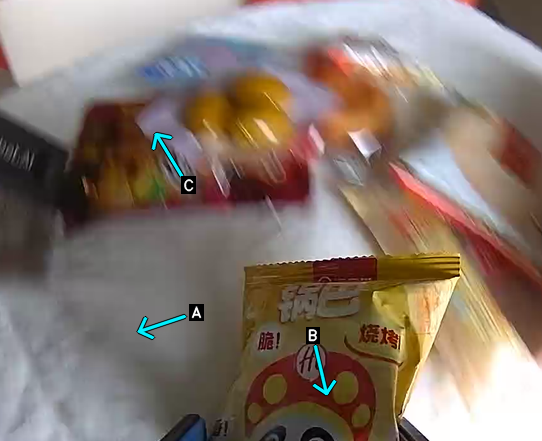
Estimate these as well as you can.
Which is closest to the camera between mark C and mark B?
mark B
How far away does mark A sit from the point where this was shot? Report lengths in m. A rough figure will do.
0.18 m
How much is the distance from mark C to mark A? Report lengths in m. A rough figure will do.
0.09 m
